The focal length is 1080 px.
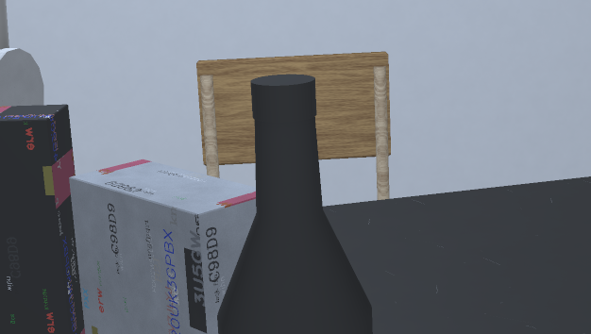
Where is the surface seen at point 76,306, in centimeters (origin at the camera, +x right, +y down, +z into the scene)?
(-18.1, 11.5, 89.6)

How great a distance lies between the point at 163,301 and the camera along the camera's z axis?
688mm

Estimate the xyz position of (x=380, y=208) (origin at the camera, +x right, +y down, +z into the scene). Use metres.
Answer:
(0.106, 0.051, 1.330)

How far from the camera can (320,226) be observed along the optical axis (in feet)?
1.661

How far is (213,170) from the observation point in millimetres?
2395

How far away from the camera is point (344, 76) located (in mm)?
2364

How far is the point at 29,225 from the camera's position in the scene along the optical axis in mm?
852

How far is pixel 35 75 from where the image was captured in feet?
3.745

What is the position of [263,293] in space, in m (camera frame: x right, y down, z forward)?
(-0.015, 0.059, 0.499)

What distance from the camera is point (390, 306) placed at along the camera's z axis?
3.346ft

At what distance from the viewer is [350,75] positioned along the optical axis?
7.754 feet

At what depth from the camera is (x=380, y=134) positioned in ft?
7.828

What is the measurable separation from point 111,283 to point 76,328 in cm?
18.2
